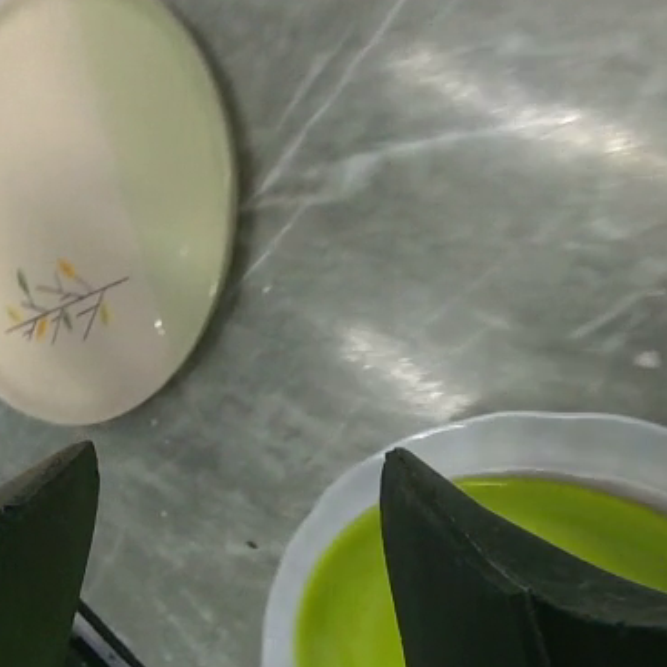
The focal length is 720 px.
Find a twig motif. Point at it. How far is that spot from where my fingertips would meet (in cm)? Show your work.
Where the fingertips would meet: pixel (233, 465), depth ≈ 14.9 cm
Twig motif: pixel (77, 302), depth ≈ 34.9 cm
Ahead = object depth - fingertip depth = 34.9 - 14.9 = 20.0 cm
Right of the fingertips ≈ -8.4 cm
Down from the fingertips ≈ -5.5 cm
Total distance = sqrt(ahead^2 + right^2 + down^2) = sqrt(20.0^2 + (-8.4)^2 + (-5.5)^2) = 22.4 cm
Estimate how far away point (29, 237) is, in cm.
36.3
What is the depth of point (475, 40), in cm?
24.1
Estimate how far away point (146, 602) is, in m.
0.358
